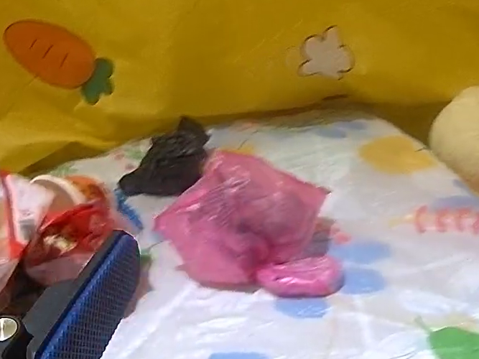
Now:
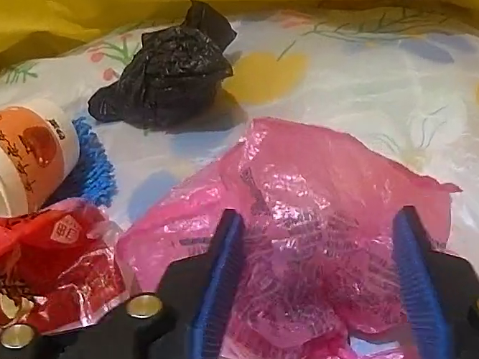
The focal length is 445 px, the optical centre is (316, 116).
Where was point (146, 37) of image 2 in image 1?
[154, 139]
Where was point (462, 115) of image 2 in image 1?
[348, 164]
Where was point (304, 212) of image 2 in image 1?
[238, 180]
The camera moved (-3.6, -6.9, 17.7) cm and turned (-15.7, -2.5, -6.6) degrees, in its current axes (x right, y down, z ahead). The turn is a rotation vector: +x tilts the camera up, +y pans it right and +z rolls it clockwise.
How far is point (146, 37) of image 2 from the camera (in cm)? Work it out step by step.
Match in image 1: (154, 139)
Lens distortion: too large to triangulate
Depth by eye ≈ 29.8 cm
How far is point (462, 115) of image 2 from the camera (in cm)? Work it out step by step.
Match in image 1: (348, 164)
Lens distortion: too large to triangulate
Depth by eye ≈ 26.1 cm
